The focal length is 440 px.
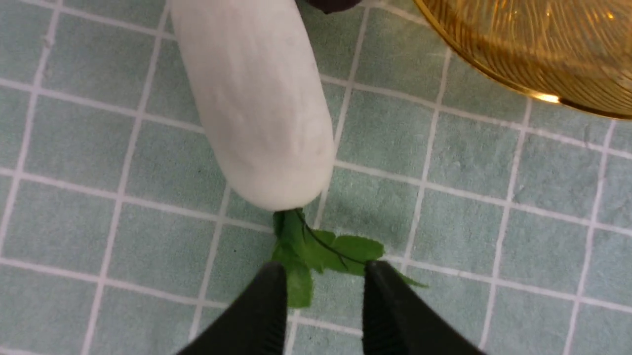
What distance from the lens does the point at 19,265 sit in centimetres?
20.4

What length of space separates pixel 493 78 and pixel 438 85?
32 millimetres

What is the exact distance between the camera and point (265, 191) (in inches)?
7.12

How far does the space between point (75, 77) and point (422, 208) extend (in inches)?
6.99

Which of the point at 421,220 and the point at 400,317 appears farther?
the point at 421,220

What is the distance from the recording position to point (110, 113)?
210mm

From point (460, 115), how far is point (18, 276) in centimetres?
22.5

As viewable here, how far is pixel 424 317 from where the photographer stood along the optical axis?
86 mm

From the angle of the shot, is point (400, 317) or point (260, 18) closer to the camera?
point (400, 317)

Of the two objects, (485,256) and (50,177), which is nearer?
(50,177)

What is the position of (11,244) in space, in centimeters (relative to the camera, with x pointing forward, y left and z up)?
(20.4, 14.0, -2.8)

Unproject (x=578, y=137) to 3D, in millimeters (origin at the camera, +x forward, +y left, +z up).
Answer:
(235, -137, 24)

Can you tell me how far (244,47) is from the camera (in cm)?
16.9

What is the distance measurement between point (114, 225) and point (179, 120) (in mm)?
58

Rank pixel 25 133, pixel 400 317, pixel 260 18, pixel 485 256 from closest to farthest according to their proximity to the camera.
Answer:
1. pixel 400 317
2. pixel 260 18
3. pixel 25 133
4. pixel 485 256

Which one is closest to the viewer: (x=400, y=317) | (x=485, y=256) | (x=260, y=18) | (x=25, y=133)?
(x=400, y=317)

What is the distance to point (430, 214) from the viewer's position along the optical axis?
225 millimetres

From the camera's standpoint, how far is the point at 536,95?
19.4cm

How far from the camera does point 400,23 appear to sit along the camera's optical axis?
8.89 inches

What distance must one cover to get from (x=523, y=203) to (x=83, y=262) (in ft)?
0.713

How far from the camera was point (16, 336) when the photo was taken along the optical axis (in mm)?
204

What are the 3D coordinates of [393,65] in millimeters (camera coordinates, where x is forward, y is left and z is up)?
(225, -38, 59)

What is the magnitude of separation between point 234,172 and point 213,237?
0.154ft
